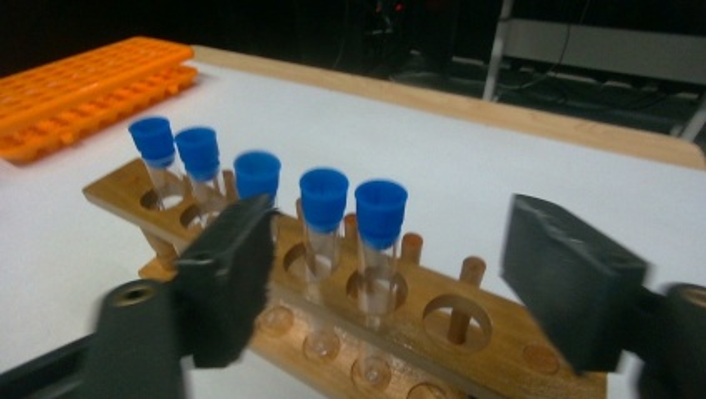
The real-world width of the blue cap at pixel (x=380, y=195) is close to 14 millimetres.
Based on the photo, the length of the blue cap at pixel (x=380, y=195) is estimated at 22 millimetres.
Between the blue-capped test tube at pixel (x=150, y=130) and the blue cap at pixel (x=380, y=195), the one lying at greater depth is the blue-capped test tube.
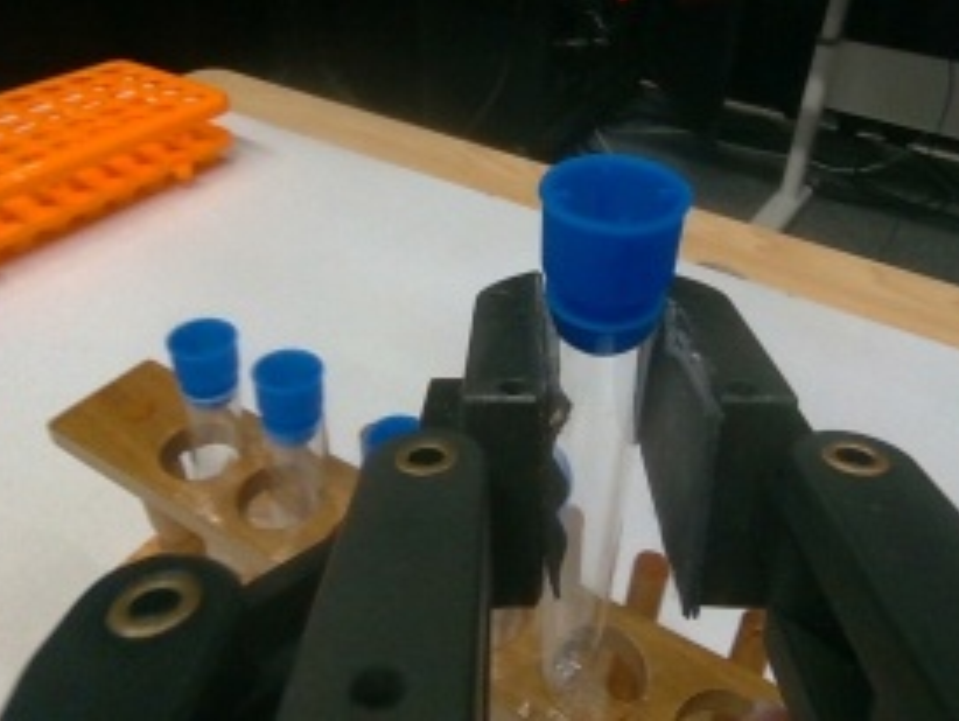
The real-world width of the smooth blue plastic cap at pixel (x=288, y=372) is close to 14 millimetres.
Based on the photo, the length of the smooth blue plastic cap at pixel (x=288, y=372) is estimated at 21 millimetres.
